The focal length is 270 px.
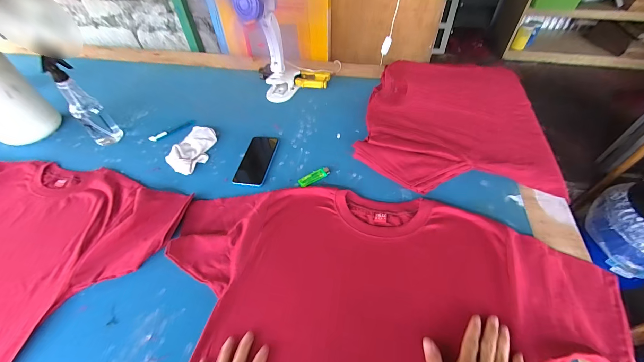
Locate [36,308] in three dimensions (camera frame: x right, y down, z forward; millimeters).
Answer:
(-500, 224, 478)

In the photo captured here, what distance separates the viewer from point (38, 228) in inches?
23.11

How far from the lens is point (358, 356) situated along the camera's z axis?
416 millimetres

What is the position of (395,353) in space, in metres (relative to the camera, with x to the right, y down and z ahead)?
(0.112, 0.263, 0.414)

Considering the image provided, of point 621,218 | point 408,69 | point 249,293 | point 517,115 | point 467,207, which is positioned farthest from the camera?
point 621,218

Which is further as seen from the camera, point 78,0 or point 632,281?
point 78,0

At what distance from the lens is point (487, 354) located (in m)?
0.397

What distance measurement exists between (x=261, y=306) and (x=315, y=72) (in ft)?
2.385

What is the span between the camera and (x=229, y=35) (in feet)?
3.821

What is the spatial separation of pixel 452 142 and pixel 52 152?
108.7 cm

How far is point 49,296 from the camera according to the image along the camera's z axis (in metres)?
0.488

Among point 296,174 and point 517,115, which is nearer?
point 296,174

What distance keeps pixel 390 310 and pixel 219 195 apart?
1.413ft

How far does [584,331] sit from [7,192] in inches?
47.81

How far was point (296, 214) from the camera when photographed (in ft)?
1.916

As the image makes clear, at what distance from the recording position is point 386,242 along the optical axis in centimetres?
52.8

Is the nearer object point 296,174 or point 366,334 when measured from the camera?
point 366,334

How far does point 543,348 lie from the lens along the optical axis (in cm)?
40.2

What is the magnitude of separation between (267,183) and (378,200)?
262 millimetres

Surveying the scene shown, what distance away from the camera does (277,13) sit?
99.1 centimetres

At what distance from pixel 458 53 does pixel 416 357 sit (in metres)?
2.452

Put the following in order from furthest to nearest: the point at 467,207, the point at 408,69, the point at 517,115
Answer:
the point at 408,69 → the point at 517,115 → the point at 467,207

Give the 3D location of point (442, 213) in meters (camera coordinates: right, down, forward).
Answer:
(0.246, 0.066, 0.559)
